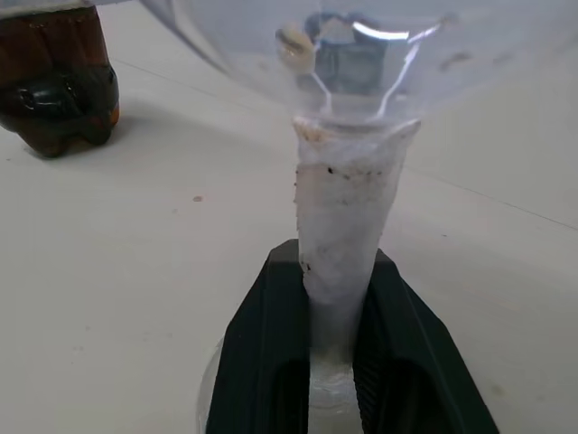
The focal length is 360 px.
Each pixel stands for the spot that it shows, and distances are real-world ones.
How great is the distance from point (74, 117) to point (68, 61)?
0.032 m

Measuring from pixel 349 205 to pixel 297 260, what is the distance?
0.86 inches

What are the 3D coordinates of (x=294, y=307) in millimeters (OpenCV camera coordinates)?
(2, 16, 63)

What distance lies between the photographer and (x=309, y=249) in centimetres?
6.3

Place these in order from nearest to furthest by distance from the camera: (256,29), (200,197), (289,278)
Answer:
(289,278) → (256,29) → (200,197)

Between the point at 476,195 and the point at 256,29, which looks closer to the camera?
the point at 256,29

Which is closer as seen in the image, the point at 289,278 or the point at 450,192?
the point at 289,278

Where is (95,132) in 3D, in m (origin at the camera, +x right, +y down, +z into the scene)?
(-0.122, -0.055, 0.229)

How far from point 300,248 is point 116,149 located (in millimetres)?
222

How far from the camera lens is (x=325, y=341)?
0.072 meters

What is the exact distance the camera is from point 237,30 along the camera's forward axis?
0.119m

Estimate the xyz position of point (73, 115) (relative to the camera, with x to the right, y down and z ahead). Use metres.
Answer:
(-0.128, -0.062, 0.214)

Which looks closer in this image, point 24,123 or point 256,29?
point 256,29

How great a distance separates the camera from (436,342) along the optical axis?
61 mm

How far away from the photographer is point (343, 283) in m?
0.065

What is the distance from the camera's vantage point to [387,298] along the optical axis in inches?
2.61

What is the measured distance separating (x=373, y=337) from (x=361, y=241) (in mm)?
18

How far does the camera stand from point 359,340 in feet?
0.234

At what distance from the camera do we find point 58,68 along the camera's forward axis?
20.4 cm

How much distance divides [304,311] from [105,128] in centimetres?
22.1

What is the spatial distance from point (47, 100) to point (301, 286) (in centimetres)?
21.1

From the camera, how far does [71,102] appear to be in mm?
211

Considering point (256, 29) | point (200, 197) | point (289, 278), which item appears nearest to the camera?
point (289, 278)
